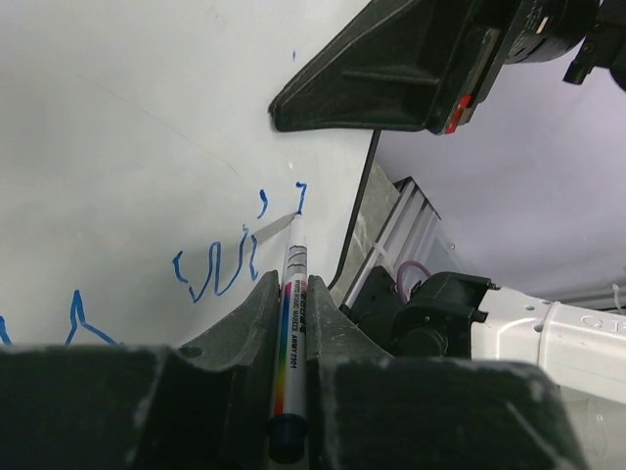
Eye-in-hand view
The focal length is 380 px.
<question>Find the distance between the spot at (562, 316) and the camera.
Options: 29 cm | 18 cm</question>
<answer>29 cm</answer>
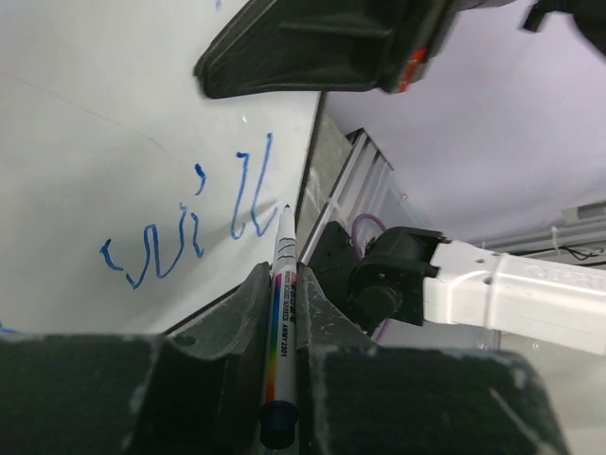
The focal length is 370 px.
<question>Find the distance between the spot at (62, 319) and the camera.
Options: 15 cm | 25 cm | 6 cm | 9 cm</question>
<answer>15 cm</answer>
